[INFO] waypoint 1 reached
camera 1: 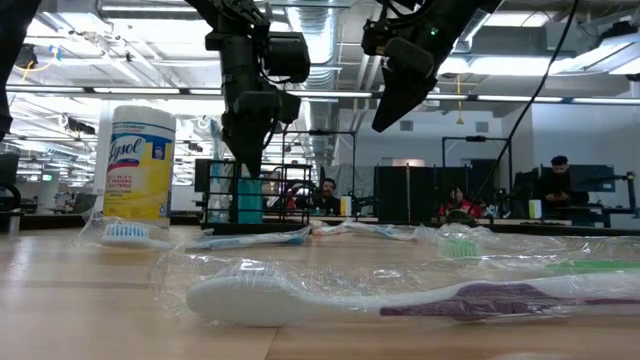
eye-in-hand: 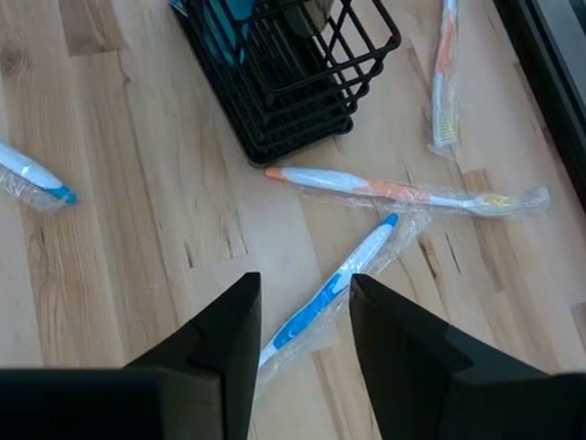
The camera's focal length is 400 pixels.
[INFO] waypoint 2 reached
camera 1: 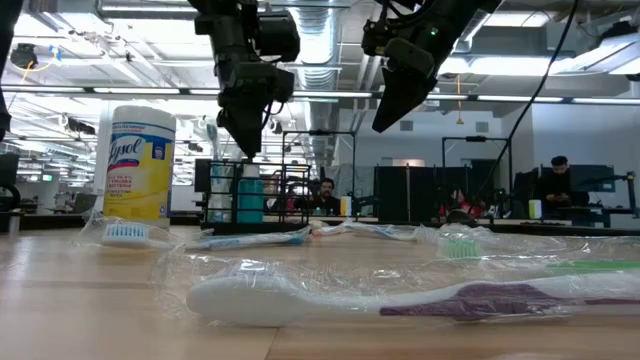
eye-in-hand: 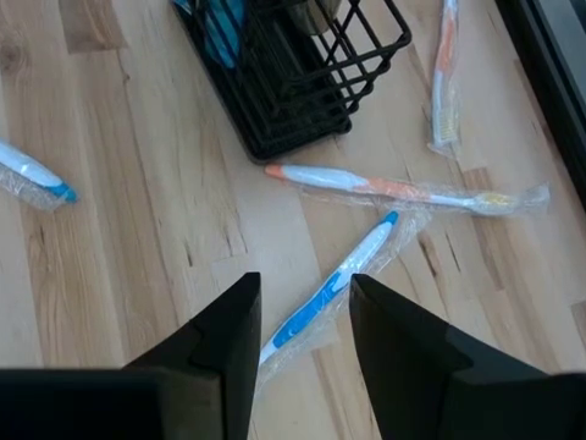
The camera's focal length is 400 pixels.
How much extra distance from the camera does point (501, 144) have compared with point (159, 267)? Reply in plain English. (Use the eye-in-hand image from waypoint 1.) Point (501, 144) is 80 mm farther back.
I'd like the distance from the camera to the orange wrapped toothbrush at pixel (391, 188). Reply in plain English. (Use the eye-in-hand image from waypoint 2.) I'd estimate 283 mm.
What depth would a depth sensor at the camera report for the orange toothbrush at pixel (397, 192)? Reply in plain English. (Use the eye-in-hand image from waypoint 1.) Approximately 285 mm.
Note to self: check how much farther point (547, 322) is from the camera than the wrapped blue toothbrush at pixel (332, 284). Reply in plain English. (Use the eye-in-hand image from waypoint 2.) Estimated 41 mm.
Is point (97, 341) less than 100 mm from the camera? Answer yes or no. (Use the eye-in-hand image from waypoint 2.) No
